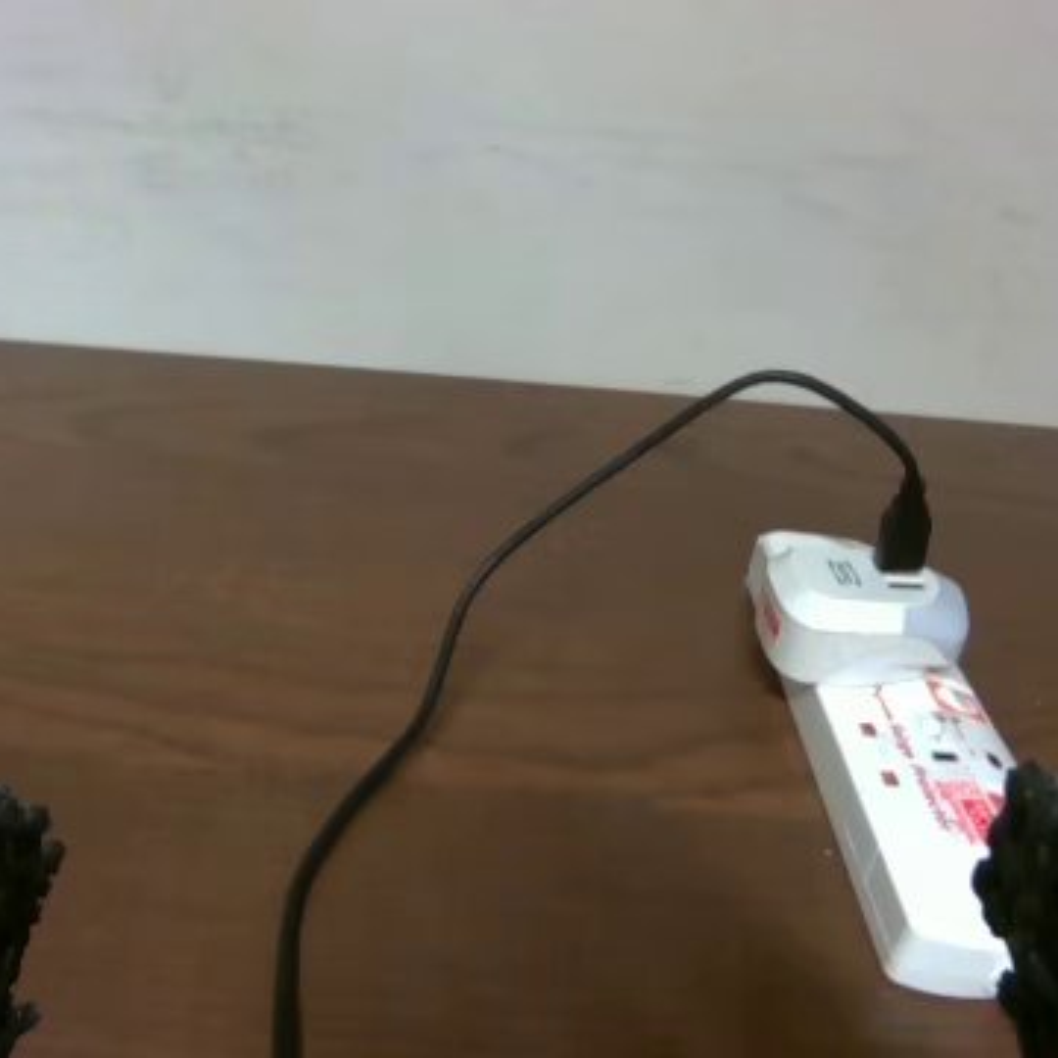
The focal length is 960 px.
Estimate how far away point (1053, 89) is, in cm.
52.2
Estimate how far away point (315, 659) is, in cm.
37.0
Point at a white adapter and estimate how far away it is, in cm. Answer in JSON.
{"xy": [862, 630], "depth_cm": 32.4}
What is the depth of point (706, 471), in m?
0.53
